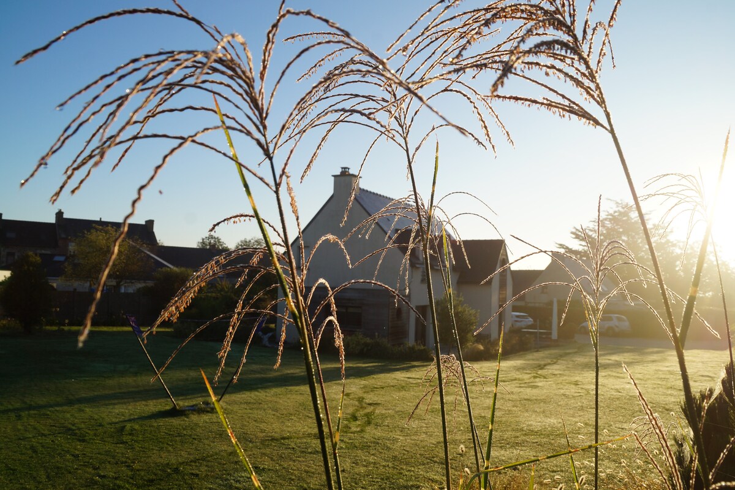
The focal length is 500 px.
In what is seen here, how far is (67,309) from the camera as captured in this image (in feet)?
83.9

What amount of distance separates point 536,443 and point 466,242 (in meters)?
19.2

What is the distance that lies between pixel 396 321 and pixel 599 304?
58.0ft

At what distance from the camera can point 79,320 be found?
25.6 m

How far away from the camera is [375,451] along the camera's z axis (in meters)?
6.80

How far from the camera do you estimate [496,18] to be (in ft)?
4.18

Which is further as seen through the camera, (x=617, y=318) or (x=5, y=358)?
(x=617, y=318)

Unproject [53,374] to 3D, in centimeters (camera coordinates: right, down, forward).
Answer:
(-771, 317, 1222)

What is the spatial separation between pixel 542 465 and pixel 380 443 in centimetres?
224

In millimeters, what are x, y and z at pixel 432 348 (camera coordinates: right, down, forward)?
(2721, 4293, 20766)

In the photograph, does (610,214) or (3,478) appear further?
(610,214)

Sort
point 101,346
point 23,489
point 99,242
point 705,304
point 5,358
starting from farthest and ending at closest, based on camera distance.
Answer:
point 705,304 > point 99,242 > point 101,346 > point 5,358 > point 23,489

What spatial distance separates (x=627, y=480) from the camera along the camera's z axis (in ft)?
14.3

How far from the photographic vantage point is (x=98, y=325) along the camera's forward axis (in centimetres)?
2611

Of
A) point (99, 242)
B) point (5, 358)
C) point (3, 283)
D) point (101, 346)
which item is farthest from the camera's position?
point (99, 242)

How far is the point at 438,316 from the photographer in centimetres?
1862

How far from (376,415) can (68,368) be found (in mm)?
9076

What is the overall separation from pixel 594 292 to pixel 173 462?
5.85m

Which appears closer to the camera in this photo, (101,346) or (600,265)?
(600,265)

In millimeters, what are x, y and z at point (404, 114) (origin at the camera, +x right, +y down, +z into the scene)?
(146, -513, 1965)

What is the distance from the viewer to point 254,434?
7.62m

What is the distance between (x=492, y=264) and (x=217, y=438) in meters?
18.4

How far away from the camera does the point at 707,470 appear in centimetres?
121
